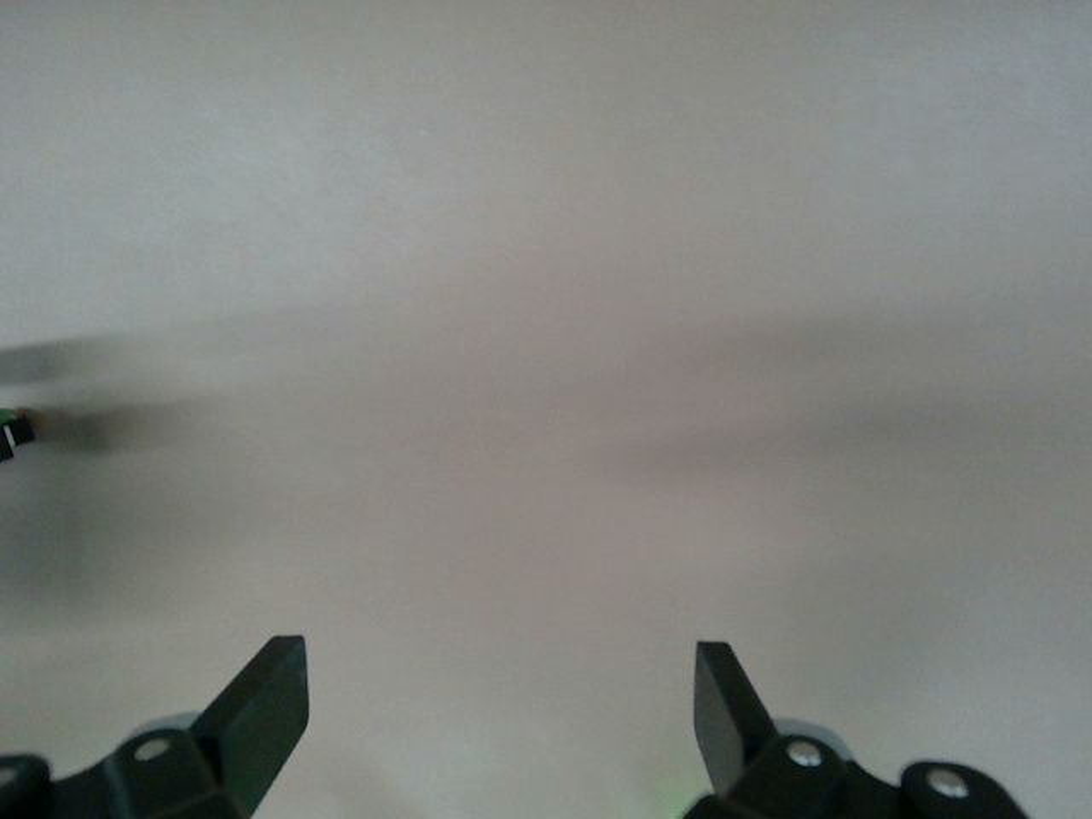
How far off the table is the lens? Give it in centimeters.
54.0
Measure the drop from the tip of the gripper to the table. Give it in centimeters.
39.9
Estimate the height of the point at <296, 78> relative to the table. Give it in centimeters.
0.0
